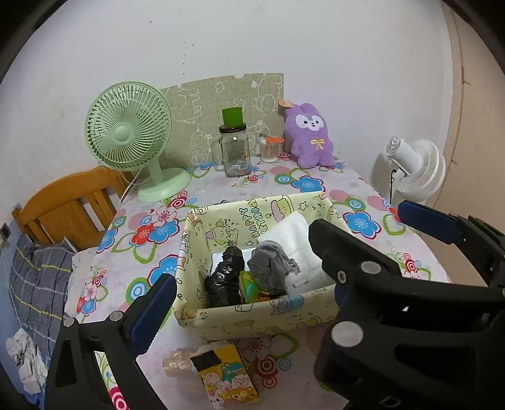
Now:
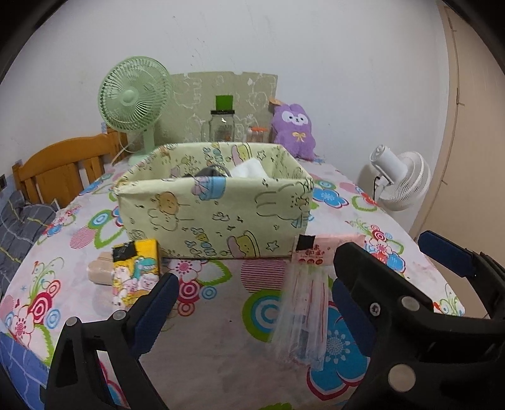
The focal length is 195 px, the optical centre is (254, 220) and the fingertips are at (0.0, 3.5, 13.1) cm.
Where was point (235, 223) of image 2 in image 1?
[305, 316]
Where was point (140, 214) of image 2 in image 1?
[213, 330]
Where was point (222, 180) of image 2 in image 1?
[300, 299]
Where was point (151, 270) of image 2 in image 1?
[240, 371]
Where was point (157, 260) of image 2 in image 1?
[242, 361]
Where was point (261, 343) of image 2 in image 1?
[332, 393]
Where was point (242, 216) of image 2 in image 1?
[312, 311]
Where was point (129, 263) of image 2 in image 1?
[216, 369]
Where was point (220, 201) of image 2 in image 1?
[296, 310]
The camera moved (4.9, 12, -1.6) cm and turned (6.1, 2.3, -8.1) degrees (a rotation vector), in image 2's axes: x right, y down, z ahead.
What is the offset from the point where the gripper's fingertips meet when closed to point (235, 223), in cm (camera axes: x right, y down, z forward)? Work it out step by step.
Match in image 1: (305, 316)
Lens distortion: too large to triangulate
Depth: about 18.5 cm
Right of the camera = (x - centre x) * depth / focal length = (235 - 254) * 18.5 / 195 = -1.8 cm
Down from the camera = (y - centre y) * depth / focal length = (223 - 220) * 18.5 / 195 = 0.3 cm
From the fingertips = (right, down, depth) - fingertips = (-1.8, 0.3, 18.5) - (0.0, 3.5, 13.1) = (-1.8, -3.2, 5.4) cm
Between the fingers? no
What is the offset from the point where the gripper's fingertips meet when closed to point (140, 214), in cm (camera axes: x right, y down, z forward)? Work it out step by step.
Match in image 1: (213, 330)
Lens distortion: too large to triangulate
Depth: about 16.6 cm
Right of the camera: about -11.1 cm
Down from the camera: about -0.6 cm
From the fingertips = (right, down, depth) - fingertips = (-11.1, -0.6, 16.6) - (0.0, 3.5, 13.1) = (-11.1, -4.1, 3.5) cm
Between the fingers? no
